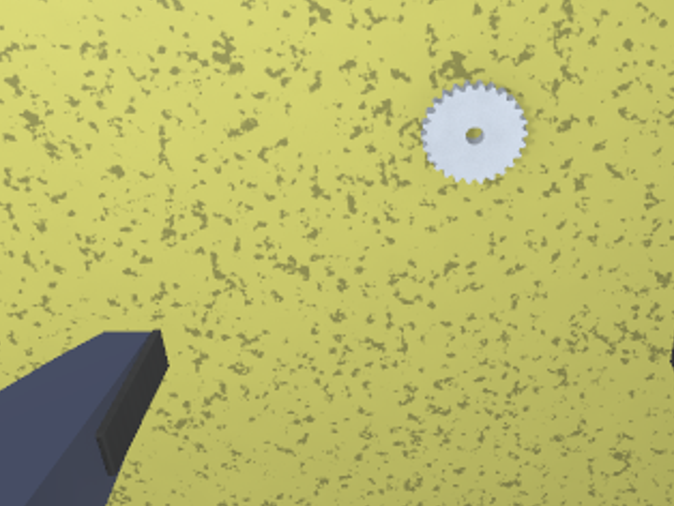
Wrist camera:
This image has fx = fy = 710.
Can you tell how far the gear @ [464, 116] is from the camera (cm)? Return JSON.
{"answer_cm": 34.3}
Can you tell how far the spot at pixel [320, 487] is from the camera (cm)? Return JSON.
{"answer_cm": 49.3}
Can you tell how far the spot at pixel [33, 86] is from the camera (cm)? Return JSON.
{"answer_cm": 35.8}
Can you tell how far the spot at pixel [458, 275] is from the camera (cm)? Return JSON.
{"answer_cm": 40.2}
Can you tell how far the spot at pixel [438, 108] is from the camera (cm)? Return JSON.
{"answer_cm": 34.1}
Can you tell how far the spot at pixel [499, 294] is from the camera (cm)? Return JSON.
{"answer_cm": 40.7}
Estimate the distance between the camera and the spot at pixel [408, 307]. (Unit: cm) Return JSON.
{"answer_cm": 41.5}
